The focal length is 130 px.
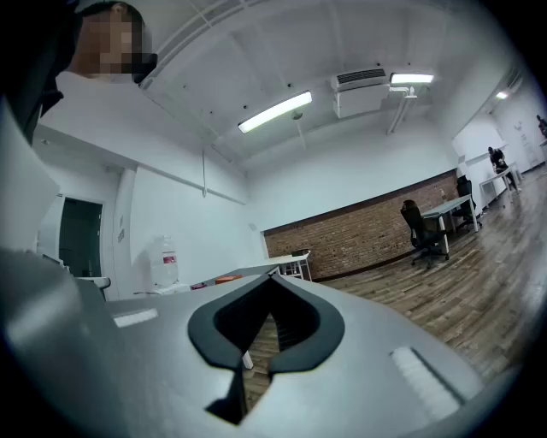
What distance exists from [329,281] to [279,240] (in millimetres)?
1315

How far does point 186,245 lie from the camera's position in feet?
4.43

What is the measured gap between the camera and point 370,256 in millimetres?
2077

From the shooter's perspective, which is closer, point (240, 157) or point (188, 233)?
point (188, 233)

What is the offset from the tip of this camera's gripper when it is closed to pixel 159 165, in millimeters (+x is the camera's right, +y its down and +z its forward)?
(-1330, -619, 1069)

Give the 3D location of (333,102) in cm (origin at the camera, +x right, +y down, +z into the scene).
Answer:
(95.0, -175.9, 155.4)

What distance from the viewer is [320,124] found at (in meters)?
2.26

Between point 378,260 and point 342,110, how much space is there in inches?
105.86

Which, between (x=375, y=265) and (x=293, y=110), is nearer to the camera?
(x=293, y=110)

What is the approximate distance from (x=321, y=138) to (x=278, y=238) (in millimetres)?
2398

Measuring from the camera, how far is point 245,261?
228.7 centimetres

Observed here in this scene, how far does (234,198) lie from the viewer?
2.48 metres

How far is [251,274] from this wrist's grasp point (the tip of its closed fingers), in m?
1.49

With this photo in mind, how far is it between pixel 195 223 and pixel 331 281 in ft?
8.26

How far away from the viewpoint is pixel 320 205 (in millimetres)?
2433

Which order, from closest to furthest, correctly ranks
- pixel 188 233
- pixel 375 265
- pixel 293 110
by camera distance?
pixel 188 233
pixel 293 110
pixel 375 265

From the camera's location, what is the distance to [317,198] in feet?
8.10

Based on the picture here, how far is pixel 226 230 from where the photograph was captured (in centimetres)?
207.0

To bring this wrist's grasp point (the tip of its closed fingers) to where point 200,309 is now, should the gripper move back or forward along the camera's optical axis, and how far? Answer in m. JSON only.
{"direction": "back", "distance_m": 0.057}

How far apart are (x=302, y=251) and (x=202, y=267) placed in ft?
4.87

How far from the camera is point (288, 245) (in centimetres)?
270.1

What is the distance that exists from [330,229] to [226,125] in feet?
9.23

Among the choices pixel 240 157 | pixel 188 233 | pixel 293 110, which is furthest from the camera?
pixel 240 157

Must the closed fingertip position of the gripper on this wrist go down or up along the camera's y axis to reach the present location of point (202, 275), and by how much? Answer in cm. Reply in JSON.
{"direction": "down", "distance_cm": 71.9}

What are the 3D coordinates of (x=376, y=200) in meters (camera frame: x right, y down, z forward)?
(2.002, -0.257, 2.126)

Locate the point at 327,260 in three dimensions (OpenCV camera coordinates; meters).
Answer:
(1.071, 0.921, 2.369)

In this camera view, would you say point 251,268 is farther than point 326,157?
No
